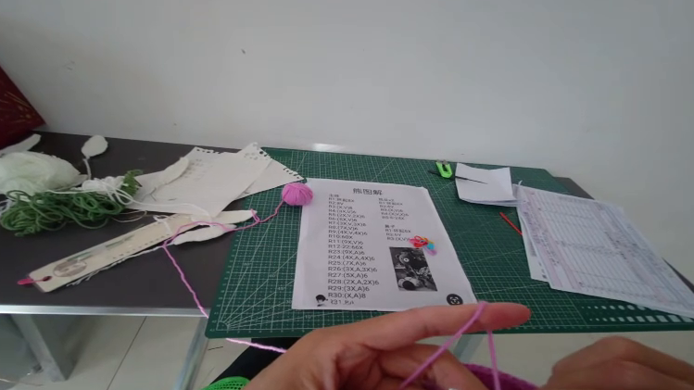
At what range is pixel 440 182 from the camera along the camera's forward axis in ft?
1.81

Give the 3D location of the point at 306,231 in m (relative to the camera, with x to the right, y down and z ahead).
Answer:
(-0.054, 0.064, 0.383)

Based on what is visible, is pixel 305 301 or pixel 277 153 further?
pixel 277 153

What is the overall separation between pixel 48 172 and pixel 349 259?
381 mm

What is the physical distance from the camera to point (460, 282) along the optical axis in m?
0.34

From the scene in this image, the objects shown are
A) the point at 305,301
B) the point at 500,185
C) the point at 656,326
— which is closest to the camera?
the point at 305,301

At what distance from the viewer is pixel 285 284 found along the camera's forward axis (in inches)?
11.94

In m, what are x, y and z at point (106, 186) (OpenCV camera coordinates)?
(-0.292, -0.013, 0.360)

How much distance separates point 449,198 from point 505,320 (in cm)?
42.3

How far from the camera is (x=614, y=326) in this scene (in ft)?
1.03

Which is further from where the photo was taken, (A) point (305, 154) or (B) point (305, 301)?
(A) point (305, 154)

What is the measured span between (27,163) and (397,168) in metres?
0.52

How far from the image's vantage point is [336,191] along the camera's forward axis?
0.48 metres

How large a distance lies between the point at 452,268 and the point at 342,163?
321 millimetres

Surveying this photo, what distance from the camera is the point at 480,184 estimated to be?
1.809ft

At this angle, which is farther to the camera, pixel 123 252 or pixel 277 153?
pixel 277 153

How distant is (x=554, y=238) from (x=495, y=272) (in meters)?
0.16

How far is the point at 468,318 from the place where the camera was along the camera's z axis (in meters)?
0.10

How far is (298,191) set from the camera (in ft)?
1.33

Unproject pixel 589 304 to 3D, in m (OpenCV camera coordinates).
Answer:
(0.297, 0.176, 0.337)

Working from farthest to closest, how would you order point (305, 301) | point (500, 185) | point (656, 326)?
point (500, 185), point (656, 326), point (305, 301)

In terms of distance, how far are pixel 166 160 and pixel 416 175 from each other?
0.43 meters

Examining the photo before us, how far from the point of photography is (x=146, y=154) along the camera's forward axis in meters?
0.50
